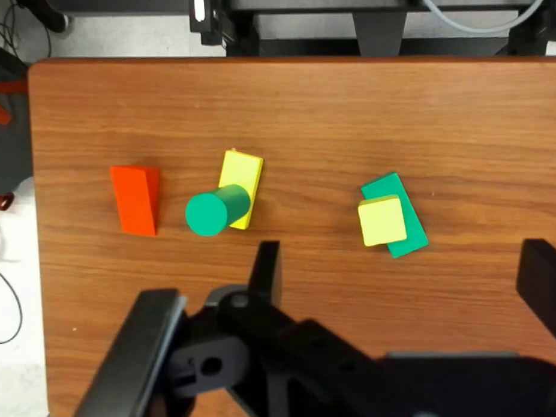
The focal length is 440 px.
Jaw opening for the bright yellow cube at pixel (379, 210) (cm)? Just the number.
3.0

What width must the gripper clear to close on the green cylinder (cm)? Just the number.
2.7

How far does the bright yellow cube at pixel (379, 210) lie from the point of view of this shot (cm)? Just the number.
30.6

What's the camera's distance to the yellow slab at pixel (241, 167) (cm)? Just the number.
36.1

